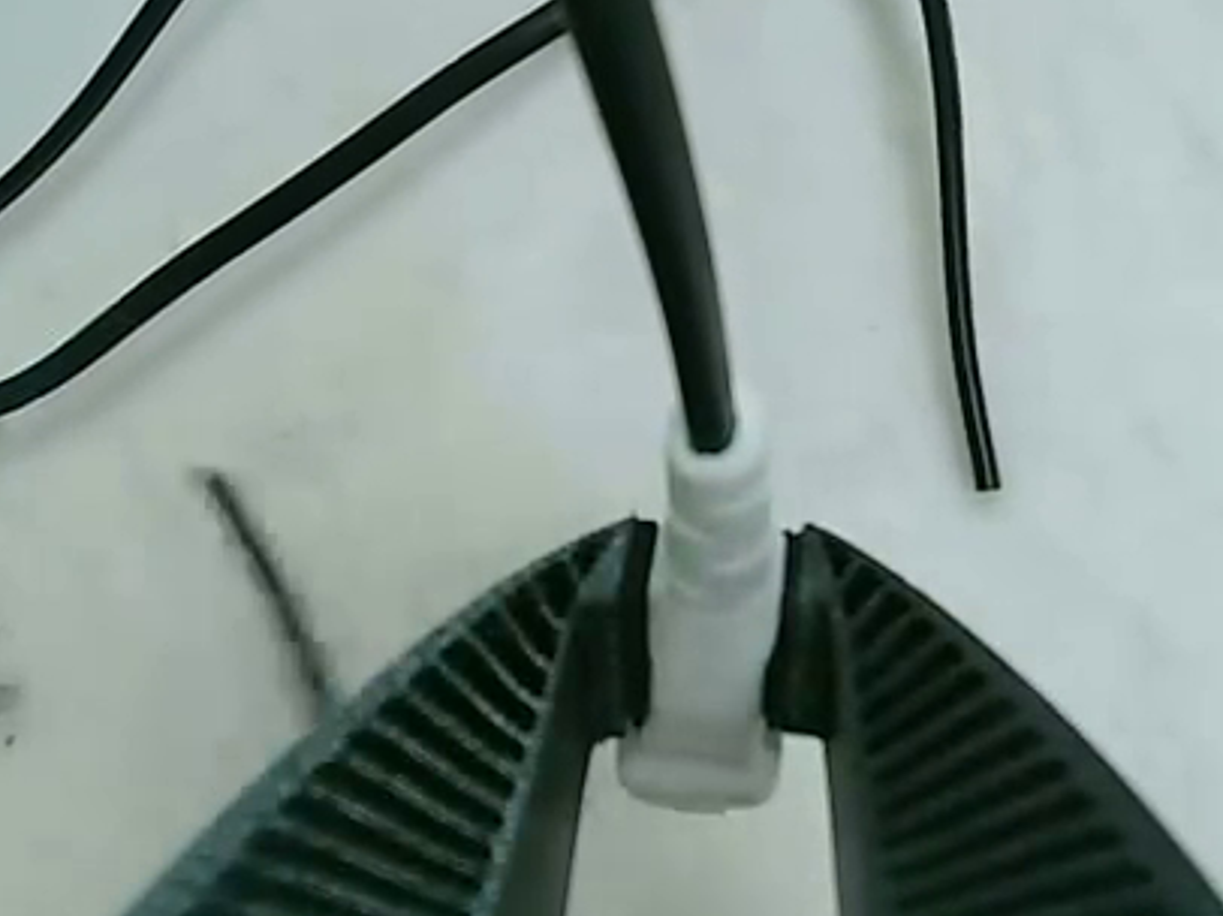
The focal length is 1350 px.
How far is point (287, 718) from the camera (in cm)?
19.8
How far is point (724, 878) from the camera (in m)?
0.18
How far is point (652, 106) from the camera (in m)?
0.09
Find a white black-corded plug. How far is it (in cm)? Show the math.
Position in the image: (700, 736)
Endpoints: (652, 591), (778, 609)
Size in the image = √((778 − 652)² + (609 − 591)²) = 127 px
Physical size ≈ 1.2 cm
Depth = focal length × physical size ÷ size in the image = 1350 × 1.2 ÷ 127 = 12.8 cm
